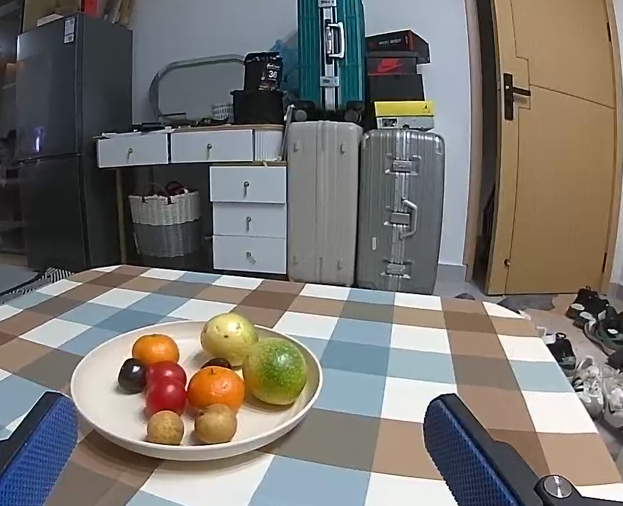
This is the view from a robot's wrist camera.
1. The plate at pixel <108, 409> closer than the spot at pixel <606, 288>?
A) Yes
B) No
A
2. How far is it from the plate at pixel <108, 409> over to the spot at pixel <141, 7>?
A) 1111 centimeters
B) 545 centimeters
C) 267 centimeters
C
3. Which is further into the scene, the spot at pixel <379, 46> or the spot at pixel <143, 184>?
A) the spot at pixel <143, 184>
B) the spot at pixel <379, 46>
A
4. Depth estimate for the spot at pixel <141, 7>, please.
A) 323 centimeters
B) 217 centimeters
B
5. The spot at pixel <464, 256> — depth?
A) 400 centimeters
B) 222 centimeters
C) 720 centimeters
B
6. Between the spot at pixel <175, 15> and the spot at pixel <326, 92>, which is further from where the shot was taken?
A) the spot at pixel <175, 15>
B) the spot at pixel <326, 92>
A
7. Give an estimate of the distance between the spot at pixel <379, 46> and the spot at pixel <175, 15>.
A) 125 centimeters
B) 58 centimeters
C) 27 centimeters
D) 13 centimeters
A
